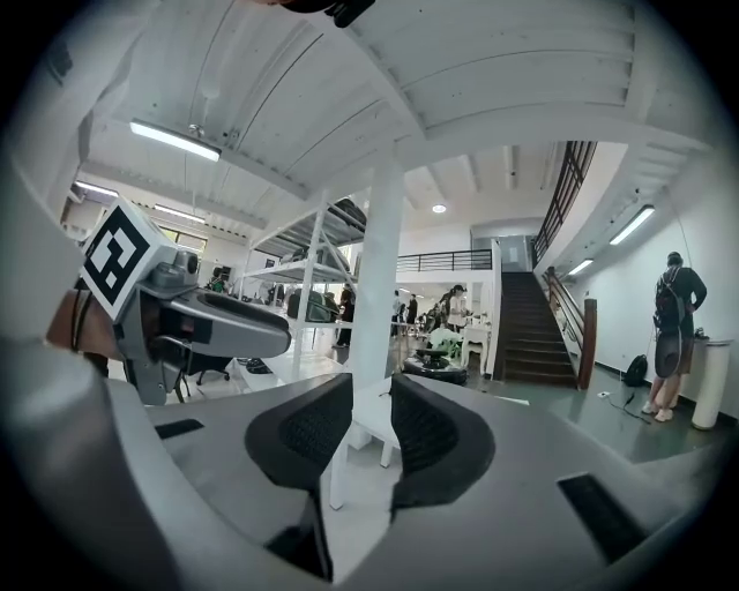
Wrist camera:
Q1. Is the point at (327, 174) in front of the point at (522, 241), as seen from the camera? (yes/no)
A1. yes

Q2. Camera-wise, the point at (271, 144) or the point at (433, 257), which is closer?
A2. the point at (271, 144)

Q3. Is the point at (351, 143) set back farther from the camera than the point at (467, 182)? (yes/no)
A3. no

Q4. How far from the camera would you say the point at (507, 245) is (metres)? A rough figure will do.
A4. 6.5 meters

